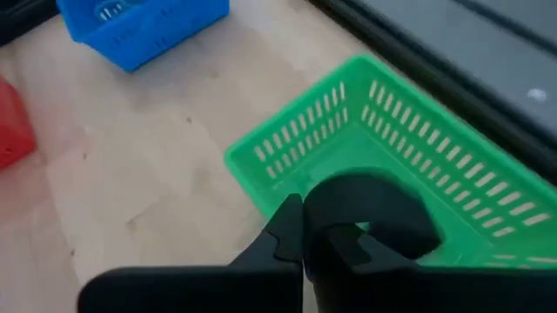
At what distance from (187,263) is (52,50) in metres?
0.31

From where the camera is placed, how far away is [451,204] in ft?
0.61

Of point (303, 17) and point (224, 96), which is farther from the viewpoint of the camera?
point (303, 17)

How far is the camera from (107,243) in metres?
0.21

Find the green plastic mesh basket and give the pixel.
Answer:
(452,138)

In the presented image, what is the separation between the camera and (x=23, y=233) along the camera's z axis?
23.1 cm

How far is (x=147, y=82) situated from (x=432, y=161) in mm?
264

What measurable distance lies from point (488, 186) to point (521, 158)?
6.0cm

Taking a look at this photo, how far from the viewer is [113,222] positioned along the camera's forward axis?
22.2 centimetres

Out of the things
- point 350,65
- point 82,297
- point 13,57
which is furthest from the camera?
point 13,57

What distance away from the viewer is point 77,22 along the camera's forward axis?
0.25 m

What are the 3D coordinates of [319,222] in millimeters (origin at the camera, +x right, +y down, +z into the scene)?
(12, 19, 82)

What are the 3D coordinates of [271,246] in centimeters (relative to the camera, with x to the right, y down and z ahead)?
(-0.2, 2.1, 6.5)

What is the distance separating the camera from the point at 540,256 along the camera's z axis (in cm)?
14.0

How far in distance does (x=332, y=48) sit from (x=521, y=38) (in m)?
0.15

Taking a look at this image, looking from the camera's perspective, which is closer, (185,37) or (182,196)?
(182,196)

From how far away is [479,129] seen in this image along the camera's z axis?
0.20 meters

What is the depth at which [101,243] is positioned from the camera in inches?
8.50
